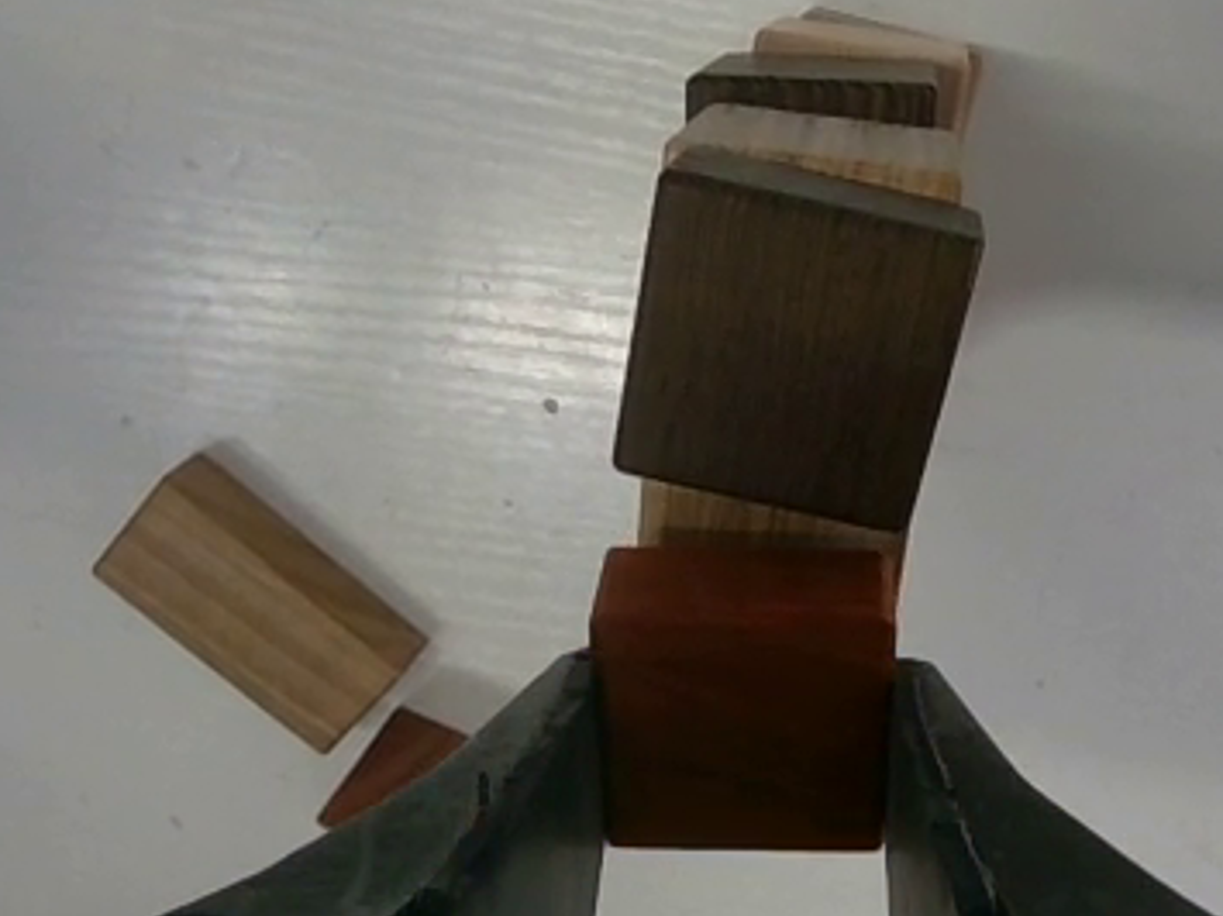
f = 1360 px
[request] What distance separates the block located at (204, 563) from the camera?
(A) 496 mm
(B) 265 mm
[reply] B
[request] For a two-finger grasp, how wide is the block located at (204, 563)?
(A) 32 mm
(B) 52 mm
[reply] A
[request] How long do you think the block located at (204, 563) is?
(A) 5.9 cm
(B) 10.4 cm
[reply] A
